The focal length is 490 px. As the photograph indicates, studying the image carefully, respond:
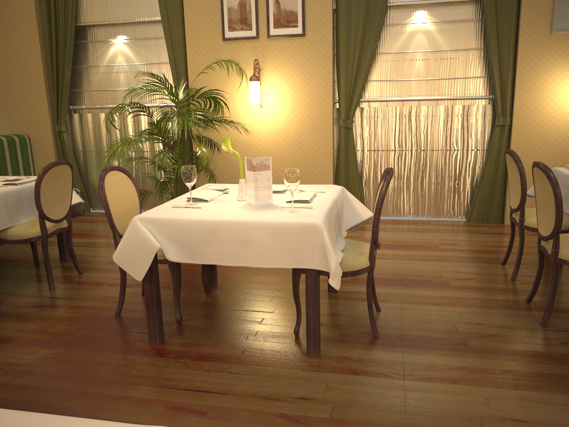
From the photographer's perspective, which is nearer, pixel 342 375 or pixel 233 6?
pixel 342 375

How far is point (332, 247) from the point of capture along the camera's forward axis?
2.42m

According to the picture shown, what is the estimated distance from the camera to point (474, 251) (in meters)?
4.38

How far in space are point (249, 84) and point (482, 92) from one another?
2.47 metres

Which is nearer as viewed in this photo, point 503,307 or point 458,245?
point 503,307

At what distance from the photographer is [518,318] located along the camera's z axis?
303 centimetres

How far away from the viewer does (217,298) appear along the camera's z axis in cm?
346

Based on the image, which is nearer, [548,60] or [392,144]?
[548,60]

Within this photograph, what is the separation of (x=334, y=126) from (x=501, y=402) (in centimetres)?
386

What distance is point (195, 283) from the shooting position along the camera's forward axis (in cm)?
376

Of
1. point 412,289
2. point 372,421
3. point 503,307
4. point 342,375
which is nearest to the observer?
point 372,421

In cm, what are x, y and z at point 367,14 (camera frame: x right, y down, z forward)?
(85, -206, 510)

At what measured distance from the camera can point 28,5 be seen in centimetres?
584

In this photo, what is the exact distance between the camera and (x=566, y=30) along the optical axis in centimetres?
472

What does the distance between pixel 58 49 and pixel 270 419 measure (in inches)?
215

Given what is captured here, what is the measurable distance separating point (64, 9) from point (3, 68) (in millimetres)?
1077

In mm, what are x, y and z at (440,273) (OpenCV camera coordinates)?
(1216, 469, 3831)

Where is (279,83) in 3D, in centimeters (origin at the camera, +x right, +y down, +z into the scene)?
(-6, -143, 543)

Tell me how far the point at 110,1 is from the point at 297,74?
240cm

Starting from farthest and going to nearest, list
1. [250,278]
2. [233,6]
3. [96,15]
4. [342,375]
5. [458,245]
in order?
[96,15]
[233,6]
[458,245]
[250,278]
[342,375]

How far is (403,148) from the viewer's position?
5.48 metres

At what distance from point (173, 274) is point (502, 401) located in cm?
189

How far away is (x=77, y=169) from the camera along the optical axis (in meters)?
6.27
